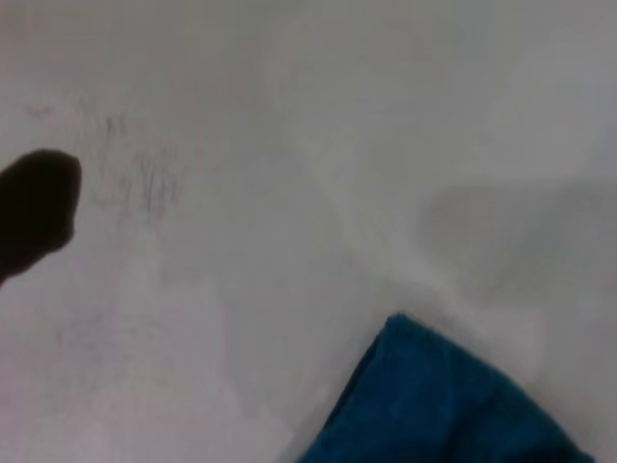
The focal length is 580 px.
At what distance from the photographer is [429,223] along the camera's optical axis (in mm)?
252

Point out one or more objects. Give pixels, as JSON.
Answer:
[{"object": "stain", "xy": [33, 212]}]

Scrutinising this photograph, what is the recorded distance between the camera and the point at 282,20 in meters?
0.253

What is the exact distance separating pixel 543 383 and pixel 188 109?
191mm

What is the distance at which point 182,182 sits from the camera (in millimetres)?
252

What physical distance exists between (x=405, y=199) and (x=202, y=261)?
9.1cm

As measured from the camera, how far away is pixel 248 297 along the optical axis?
25.1cm

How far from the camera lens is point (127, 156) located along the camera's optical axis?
25.2cm

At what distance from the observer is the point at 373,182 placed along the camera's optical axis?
0.252 meters

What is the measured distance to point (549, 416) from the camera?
0.248 m

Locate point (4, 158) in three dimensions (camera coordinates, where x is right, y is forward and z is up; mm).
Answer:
(-133, 252, 32)

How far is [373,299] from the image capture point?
0.251m

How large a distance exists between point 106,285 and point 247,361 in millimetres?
69

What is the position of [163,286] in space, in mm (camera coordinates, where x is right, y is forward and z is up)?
(-65, 252, -23)

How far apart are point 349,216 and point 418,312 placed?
0.166 ft
